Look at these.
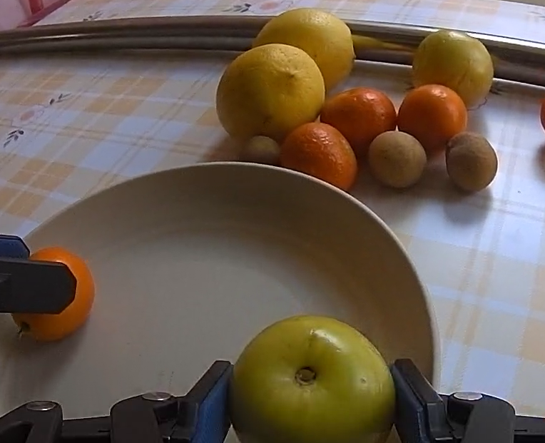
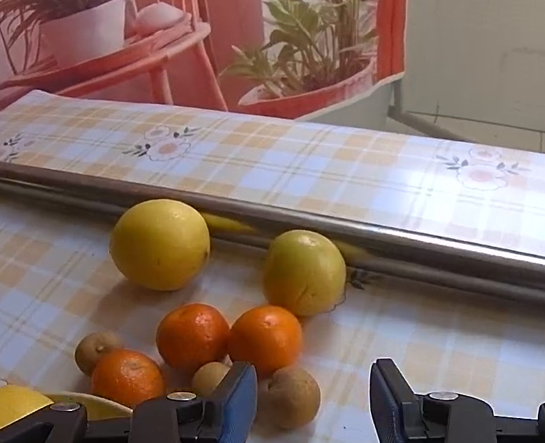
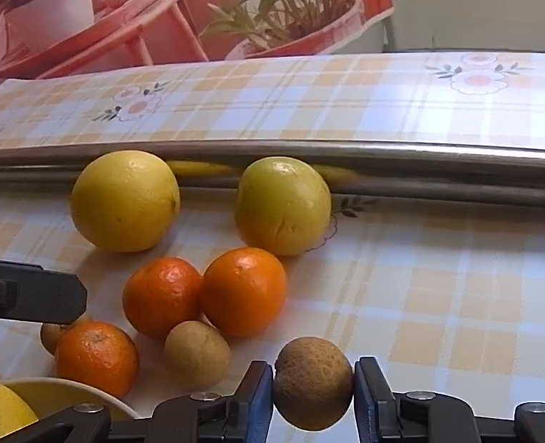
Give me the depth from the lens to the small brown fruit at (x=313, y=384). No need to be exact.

13 centimetres.

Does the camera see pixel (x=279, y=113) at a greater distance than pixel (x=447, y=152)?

Yes.

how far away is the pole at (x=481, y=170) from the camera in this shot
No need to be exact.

23 centimetres.

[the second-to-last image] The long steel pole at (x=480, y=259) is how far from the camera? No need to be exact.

27 centimetres.

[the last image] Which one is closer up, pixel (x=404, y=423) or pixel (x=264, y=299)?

Pixel (x=404, y=423).

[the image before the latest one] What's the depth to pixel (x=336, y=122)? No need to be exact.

116 centimetres.

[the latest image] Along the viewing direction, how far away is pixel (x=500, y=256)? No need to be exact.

22 centimetres.

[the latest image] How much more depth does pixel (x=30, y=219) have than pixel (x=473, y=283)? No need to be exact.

14 centimetres.

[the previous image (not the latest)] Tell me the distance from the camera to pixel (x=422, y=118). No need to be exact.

136 centimetres.

